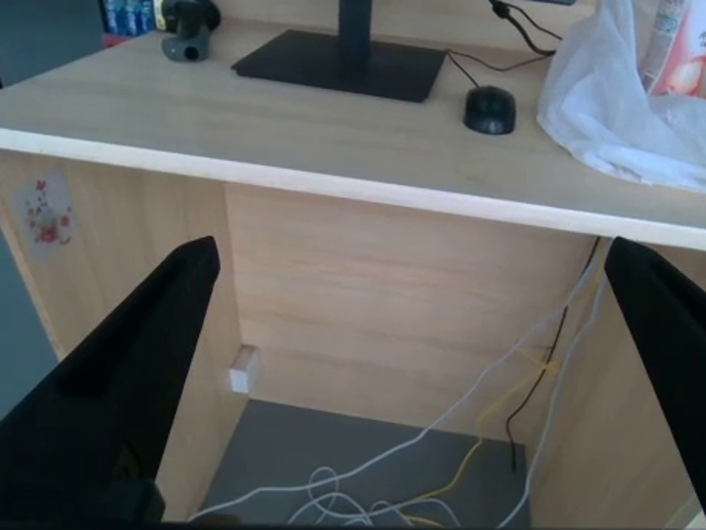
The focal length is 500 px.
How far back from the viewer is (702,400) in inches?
3.54

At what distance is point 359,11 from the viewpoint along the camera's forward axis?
24.07 inches

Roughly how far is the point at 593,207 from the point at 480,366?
841 millimetres

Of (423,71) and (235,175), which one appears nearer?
(235,175)

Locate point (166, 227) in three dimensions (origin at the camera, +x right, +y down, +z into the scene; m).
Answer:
(-0.287, -0.056, 0.803)

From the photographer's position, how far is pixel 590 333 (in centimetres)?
95.8

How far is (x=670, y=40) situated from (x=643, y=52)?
26 millimetres

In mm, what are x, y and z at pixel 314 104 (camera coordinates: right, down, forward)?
(-38, -165, 531)

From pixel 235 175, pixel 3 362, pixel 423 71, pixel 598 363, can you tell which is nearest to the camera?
pixel 235 175

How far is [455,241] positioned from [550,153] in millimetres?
519

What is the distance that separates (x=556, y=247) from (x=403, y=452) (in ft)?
2.156

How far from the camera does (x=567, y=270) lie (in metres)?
0.972

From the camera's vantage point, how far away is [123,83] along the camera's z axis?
21.48 inches

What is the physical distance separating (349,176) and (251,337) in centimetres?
90.3

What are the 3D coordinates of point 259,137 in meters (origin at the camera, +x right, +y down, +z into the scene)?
(-0.081, -0.112, 0.456)

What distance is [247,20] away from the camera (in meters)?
0.797

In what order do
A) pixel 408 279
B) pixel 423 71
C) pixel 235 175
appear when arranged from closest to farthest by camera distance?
pixel 235 175 < pixel 423 71 < pixel 408 279

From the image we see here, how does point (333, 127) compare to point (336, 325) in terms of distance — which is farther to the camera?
point (336, 325)

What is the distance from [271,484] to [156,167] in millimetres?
993

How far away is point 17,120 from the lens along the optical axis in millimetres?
456

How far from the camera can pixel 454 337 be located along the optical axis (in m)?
1.136

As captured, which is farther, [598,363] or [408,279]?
[408,279]

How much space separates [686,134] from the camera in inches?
15.51
